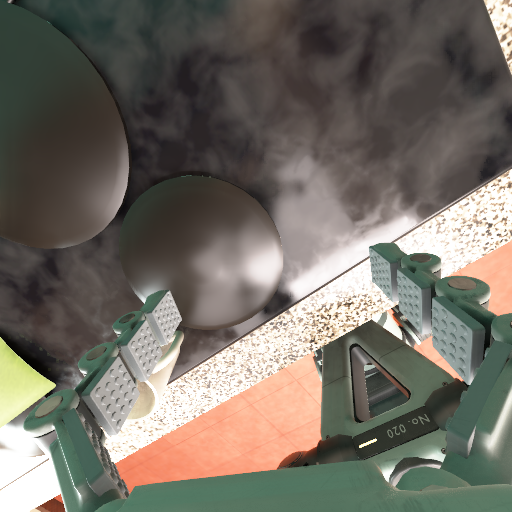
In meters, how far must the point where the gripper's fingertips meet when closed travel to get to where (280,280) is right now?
0.207

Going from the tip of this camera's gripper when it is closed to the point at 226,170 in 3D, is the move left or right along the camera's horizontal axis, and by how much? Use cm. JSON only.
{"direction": "left", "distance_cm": 4.3}

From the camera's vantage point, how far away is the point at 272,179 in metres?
0.305

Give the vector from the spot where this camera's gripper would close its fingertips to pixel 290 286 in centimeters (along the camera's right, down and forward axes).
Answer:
(4.1, 2.6, 20.7)

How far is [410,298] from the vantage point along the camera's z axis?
101mm

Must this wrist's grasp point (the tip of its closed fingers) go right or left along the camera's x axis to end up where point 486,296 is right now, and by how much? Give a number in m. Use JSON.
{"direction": "right", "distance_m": 0.067}

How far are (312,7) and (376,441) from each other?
0.619m

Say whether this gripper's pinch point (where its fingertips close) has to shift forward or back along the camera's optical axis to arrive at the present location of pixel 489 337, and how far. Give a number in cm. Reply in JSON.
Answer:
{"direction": "back", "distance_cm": 7.3}

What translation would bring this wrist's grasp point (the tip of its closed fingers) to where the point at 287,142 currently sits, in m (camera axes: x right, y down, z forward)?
(0.029, -0.148, 0.141)

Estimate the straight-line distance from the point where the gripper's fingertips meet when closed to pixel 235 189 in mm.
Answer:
183

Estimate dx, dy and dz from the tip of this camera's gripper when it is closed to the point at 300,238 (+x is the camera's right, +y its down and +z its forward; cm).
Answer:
(5.1, -4.0, 18.2)

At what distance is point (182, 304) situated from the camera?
1.165ft

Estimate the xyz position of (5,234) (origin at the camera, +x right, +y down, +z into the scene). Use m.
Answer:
(-0.326, -0.028, 0.328)

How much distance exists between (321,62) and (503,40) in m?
0.193

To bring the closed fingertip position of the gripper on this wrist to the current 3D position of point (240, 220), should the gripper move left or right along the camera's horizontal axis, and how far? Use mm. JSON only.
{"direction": "left", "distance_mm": 26}

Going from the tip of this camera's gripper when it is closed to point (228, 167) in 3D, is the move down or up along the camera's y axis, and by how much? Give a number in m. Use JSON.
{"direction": "up", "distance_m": 0.123}

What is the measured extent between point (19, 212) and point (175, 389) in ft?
1.189

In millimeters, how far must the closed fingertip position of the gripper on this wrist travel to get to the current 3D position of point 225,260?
183

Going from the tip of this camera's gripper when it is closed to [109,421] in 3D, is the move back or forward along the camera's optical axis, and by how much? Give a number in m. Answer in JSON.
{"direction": "back", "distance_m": 0.058}

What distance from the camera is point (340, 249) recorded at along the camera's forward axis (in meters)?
0.334
